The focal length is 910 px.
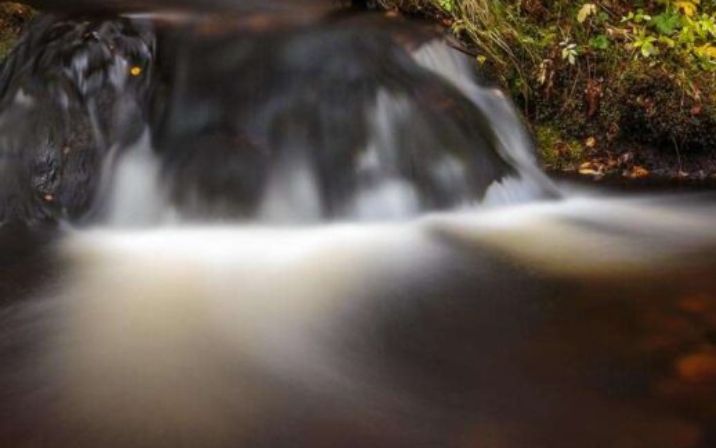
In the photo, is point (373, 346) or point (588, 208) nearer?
point (373, 346)

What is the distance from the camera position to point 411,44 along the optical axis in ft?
20.6

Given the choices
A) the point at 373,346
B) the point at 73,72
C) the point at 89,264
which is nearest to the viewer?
the point at 373,346

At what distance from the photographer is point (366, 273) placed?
16.0ft

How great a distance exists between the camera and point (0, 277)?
4.79 meters

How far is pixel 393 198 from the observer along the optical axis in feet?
18.2

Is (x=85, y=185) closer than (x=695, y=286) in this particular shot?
No

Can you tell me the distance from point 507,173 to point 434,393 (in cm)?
237

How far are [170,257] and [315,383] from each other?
149 cm

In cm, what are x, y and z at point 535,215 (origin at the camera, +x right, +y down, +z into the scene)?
(110, -6, 555)

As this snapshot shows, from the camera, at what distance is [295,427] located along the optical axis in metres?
3.60

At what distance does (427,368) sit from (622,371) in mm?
824

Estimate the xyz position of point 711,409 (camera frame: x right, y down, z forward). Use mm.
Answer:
(1342, 705, 3420)

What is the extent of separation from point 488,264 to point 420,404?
1376mm

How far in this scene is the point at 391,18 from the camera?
21.5ft

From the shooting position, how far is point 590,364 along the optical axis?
384cm

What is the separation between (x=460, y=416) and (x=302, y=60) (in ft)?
10.7

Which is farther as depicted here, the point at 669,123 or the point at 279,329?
the point at 669,123

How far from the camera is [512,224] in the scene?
5416 mm

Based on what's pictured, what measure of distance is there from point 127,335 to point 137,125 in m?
1.83

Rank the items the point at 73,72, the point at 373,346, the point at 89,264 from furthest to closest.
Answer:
1. the point at 73,72
2. the point at 89,264
3. the point at 373,346

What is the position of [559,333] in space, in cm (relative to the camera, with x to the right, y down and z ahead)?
(92, 50, 412)

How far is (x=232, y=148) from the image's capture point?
18.7 feet
